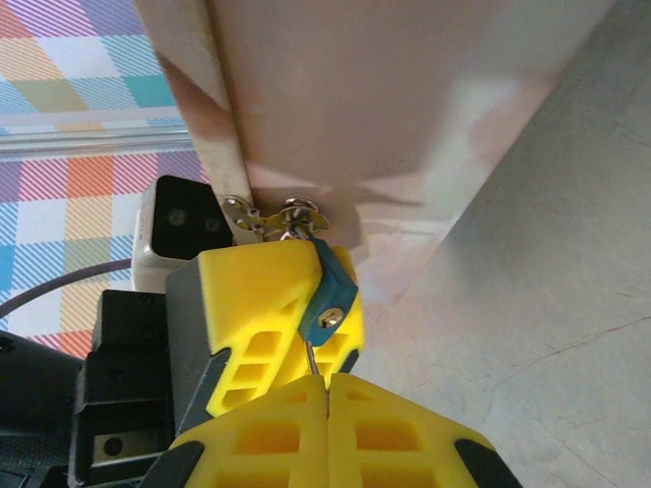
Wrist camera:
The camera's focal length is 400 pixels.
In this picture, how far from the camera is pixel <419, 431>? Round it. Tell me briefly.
Roughly 7cm.
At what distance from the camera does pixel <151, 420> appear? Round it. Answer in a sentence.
I'd estimate 14cm.
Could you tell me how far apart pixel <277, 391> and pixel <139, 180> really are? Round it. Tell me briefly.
roughly 82cm
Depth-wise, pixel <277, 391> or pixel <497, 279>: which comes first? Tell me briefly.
Pixel <277, 391>.
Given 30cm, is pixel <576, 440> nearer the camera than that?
yes
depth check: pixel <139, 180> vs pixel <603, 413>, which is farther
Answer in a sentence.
Pixel <139, 180>, it's more distant.
